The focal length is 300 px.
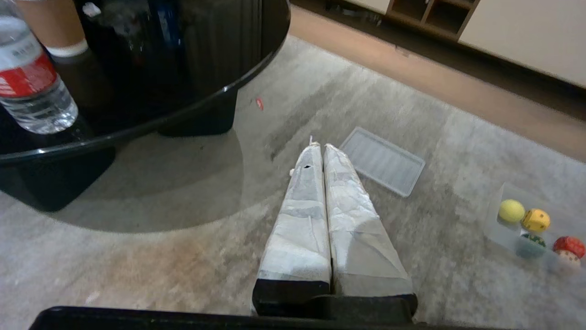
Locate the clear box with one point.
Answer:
(494, 216)

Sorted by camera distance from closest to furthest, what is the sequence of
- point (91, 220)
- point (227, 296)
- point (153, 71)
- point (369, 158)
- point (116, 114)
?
point (116, 114) → point (153, 71) → point (227, 296) → point (91, 220) → point (369, 158)

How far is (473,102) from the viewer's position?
1.280 metres

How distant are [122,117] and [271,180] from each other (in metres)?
0.535

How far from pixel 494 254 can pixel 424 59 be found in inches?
40.01

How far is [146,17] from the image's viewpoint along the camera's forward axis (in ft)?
1.947

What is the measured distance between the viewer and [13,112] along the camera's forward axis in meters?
0.340

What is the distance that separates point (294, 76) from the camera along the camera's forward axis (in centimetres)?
124.9

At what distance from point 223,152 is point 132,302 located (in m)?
0.479

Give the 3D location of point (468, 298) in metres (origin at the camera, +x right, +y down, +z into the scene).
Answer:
(0.441, 0.324, 0.738)

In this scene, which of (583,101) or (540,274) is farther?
(583,101)

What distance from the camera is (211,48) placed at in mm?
536

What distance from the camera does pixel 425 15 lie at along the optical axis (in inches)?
55.49

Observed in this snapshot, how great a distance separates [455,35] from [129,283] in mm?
1620

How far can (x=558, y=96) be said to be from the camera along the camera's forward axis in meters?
1.369

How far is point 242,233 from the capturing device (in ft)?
2.570

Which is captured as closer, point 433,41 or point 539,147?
point 539,147

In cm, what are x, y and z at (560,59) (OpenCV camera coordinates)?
(111.9, -45.9, 123.1)
